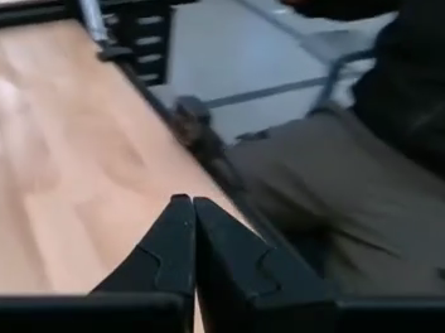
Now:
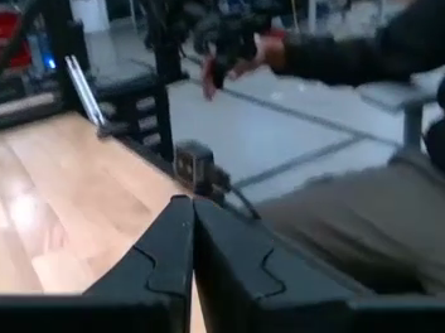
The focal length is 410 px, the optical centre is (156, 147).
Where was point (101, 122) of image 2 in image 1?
[102, 43]
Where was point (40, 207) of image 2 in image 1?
[33, 133]
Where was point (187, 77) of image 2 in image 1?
[195, 0]
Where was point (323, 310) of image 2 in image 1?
on the gripper
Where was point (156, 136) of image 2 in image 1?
[156, 56]
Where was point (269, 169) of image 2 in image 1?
[257, 92]
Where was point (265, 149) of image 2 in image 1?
[258, 70]
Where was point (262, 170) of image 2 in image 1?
[250, 92]
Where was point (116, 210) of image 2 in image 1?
[109, 153]
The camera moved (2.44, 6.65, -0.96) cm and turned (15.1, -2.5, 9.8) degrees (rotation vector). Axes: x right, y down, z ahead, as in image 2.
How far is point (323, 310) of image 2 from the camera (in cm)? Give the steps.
Match in image 1: it moves with the camera, so can't triangulate
Estimated depth: about 4.0 cm
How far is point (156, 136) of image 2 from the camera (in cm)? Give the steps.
Match in image 1: (156, 56)
Lens distortion: small
Without the rotation = (156, 56) rotated by (-15.1, 2.5, -9.8) degrees = (168, 165)
Parallax in y = 165 - 136 = 29 px
Pixels from centre = 165 - 147 = 18 px
Depth = (focal length * move down - pixels from centre * move ahead) / parallax = (410 * 6.65 - 18 * (-0.96)) / 29 = (2726.5 - (-17.28)) / 29 = 2743.78 / 29 = 94.6 cm
